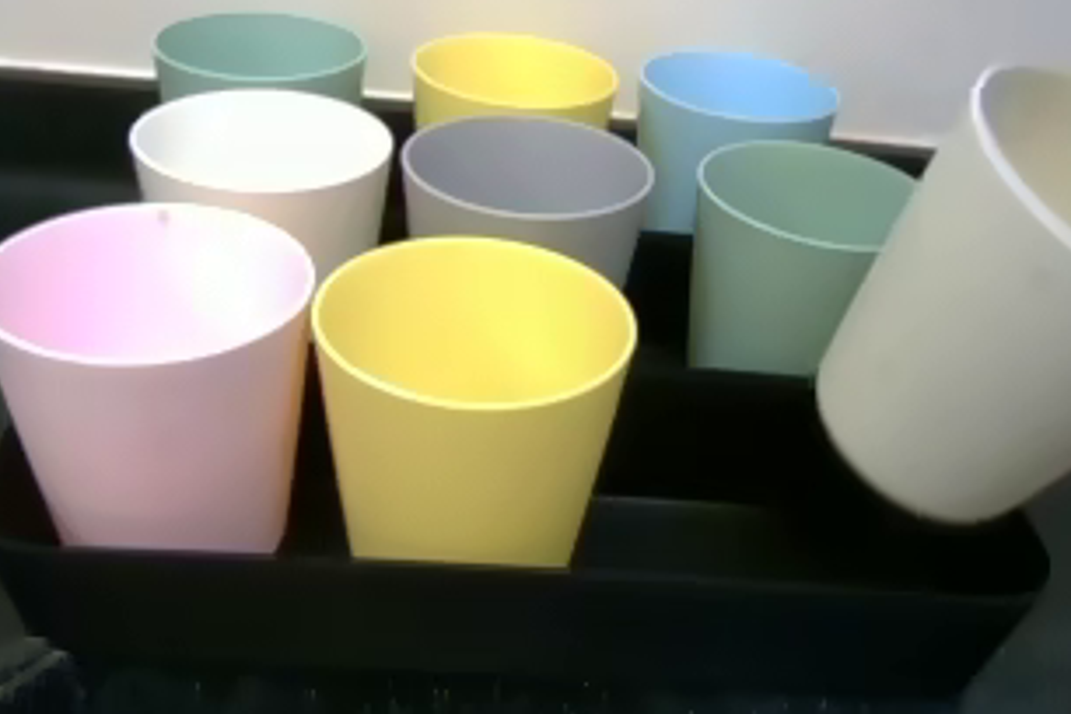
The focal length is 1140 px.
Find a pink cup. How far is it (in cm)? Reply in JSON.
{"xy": [138, 299], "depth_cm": 30.3}
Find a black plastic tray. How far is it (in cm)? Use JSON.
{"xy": [761, 519], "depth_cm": 36.3}
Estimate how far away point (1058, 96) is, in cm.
26.0
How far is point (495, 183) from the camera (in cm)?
38.5
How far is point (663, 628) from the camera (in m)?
0.285
